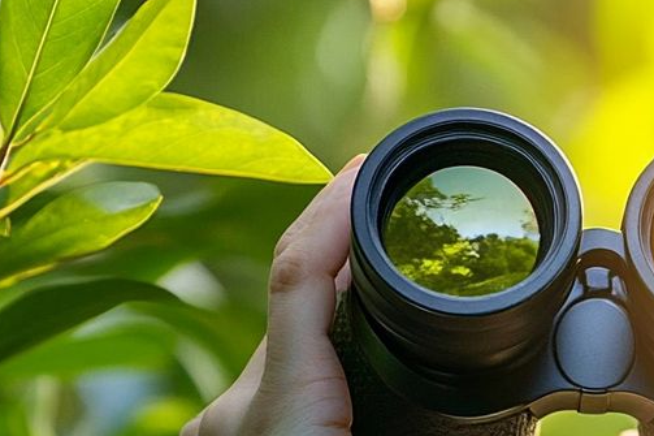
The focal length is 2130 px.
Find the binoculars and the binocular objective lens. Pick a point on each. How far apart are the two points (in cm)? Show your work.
Binoculars: at (590, 324), depth: about 60.8 cm
Binocular objective lens: at (462, 232), depth: about 56.6 cm
Gap in the image plane: about 4.1 cm
Depth gap = 60.8 - 56.6 = 4.2 cm
Straight-line distance = sqrt(gap in the image plane^2 + depth gap^2) = sqrt(4.1^2 + 4.2^2) = 5.9 cm
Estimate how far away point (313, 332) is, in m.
0.565
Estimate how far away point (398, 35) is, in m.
0.696
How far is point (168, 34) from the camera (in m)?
0.491
